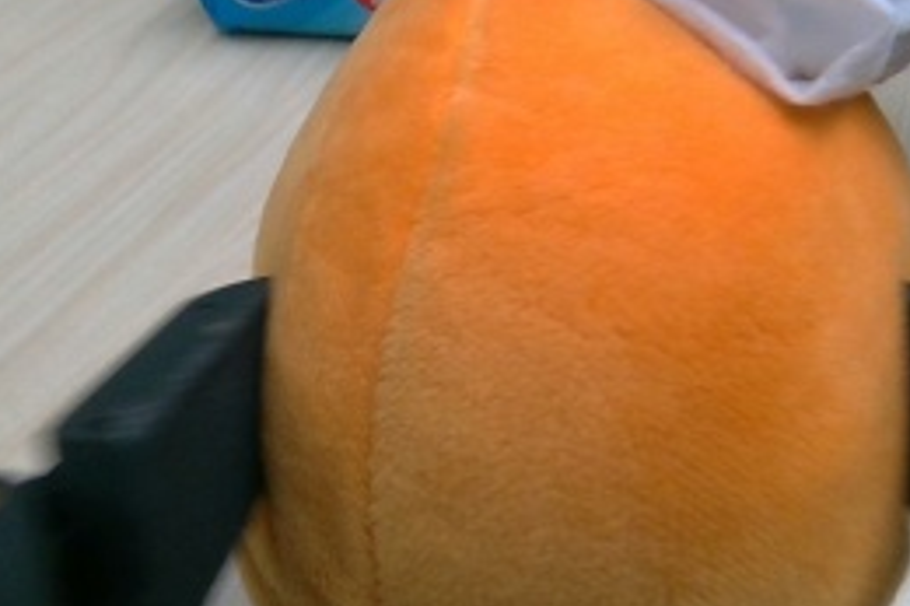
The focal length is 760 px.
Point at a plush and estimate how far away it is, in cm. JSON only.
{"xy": [593, 246], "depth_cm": 7.1}
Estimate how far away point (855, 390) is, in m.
0.078
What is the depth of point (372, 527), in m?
0.070
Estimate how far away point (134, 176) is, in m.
0.250
